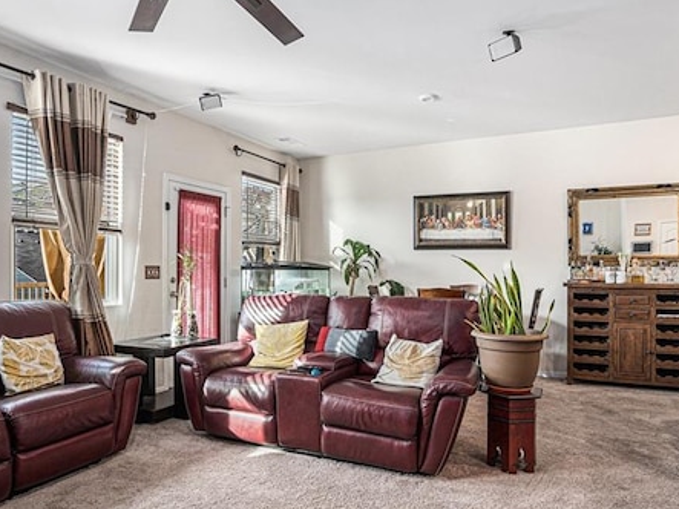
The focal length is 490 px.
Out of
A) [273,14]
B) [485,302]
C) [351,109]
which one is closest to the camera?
[273,14]

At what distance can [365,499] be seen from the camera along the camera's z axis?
2.45 m

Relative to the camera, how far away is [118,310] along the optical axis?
4304mm

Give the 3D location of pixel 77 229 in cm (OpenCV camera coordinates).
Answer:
(-193, -18, 367)

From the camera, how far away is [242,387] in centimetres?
322

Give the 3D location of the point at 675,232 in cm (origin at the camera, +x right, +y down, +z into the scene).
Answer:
(344, -23, 486)

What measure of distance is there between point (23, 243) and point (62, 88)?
1160mm

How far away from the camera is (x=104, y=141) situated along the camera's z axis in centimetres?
391

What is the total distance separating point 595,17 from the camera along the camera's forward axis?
2.95 meters

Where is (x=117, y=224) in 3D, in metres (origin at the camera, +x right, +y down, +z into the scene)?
(-1.93, -0.26, 4.33)

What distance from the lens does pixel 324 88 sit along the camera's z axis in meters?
4.23

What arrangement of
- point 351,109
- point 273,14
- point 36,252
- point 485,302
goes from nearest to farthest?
point 273,14, point 485,302, point 36,252, point 351,109

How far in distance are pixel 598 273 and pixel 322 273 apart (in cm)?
313

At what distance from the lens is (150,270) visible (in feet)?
15.1

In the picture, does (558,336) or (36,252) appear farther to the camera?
(558,336)

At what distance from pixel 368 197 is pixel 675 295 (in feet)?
11.8

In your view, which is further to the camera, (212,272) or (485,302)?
(212,272)

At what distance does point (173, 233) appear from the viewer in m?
4.85

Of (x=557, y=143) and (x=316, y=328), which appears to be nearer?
(x=316, y=328)

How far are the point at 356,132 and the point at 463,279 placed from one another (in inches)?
85.9

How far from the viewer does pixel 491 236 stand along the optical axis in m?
5.66

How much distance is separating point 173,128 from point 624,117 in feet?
15.0

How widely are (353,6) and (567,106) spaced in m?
2.70
